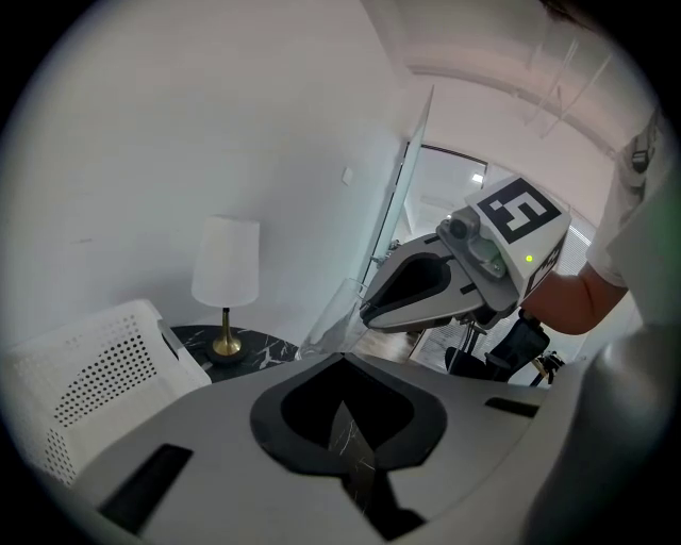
Which has more distance from the camera: the point at (334, 165) or the point at (414, 308)? Answer in a sentence.

The point at (334, 165) is farther.

Checking: how far is the white shade at pixel (225, 261) from the point at (285, 242)? Report lengths in m. Tell me briefly.

Roughly 0.438 m.

Find the distance between the point at (211, 328) and the point at (282, 148). Report lengths in m. Tell me briefly.

roughly 0.684 m

What distance is the white shade at pixel (225, 261) from the camera at? Report lengths in m. Tell me briefly.

Looks like 0.275 m.

How much distance separates the camera from the point at (248, 283)? Report lengths in m. Answer in a sentence.

The depth is 0.321 m.

How much farther than the point at (211, 328) is the point at (285, 242) from the camera? Report lengths in m. Answer in a sentence.

My estimate is 0.258 m.

